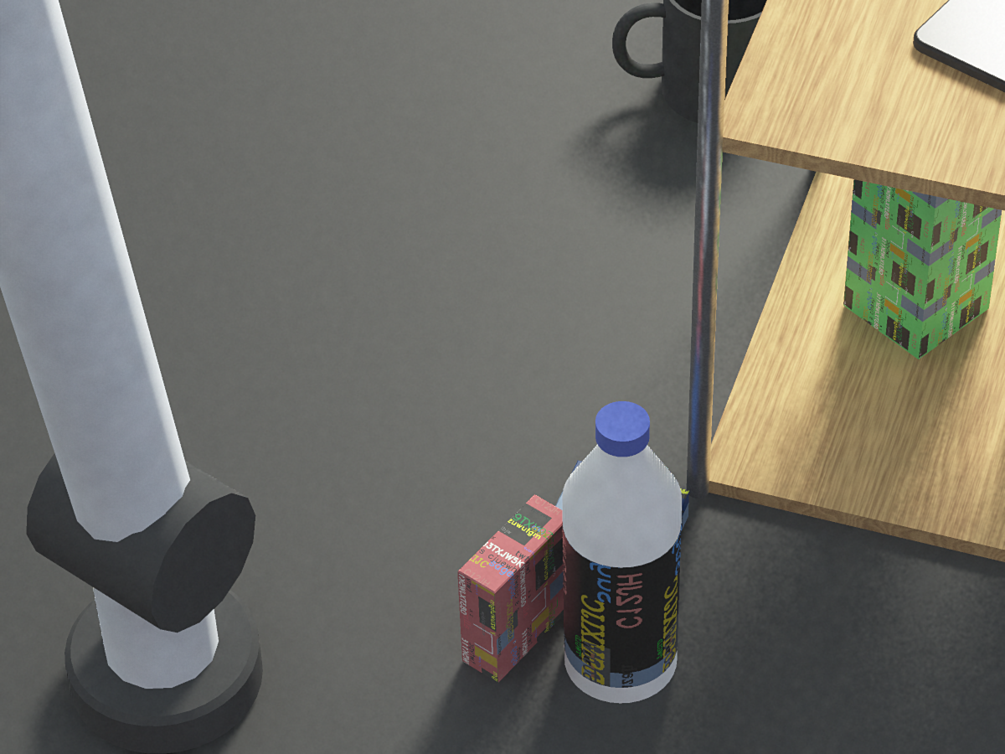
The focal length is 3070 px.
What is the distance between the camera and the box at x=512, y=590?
1.80 metres
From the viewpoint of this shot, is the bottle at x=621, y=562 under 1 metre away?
No
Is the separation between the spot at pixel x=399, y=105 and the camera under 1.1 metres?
No
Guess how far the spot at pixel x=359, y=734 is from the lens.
1.82 metres
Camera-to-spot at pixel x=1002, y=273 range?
2.05 metres
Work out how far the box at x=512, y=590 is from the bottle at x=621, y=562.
0.09 metres
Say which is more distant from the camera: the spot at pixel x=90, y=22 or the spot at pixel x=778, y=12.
The spot at pixel x=90, y=22
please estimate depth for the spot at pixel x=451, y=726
1.82 metres
